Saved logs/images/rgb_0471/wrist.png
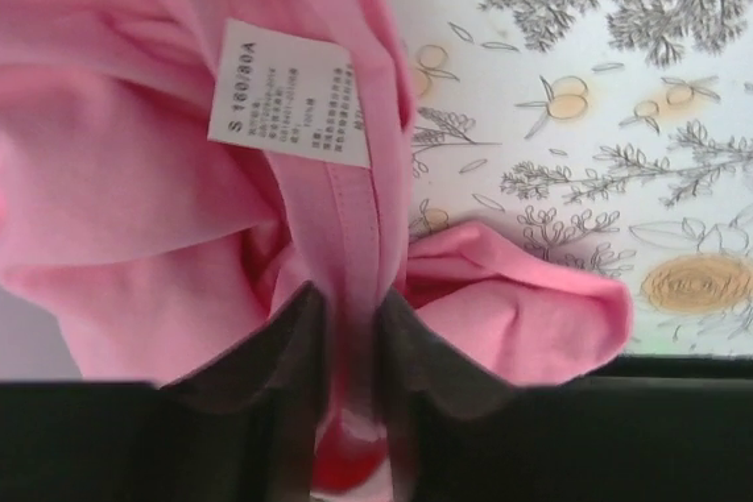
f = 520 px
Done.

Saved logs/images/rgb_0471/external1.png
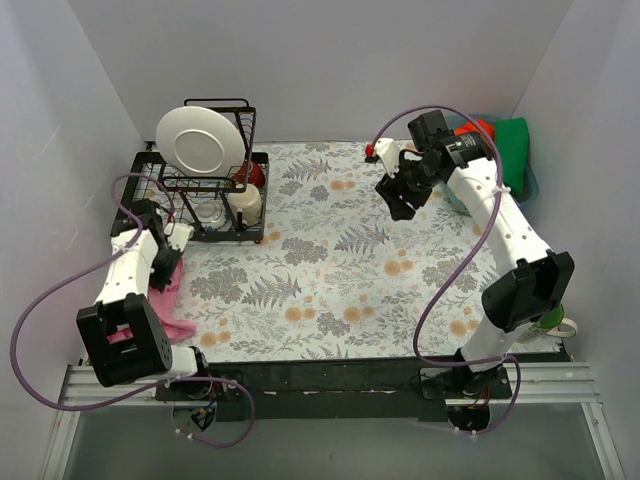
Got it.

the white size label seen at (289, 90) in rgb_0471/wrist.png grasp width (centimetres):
4
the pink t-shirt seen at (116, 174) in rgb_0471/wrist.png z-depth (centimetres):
14
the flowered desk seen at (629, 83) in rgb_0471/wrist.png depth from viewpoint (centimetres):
15
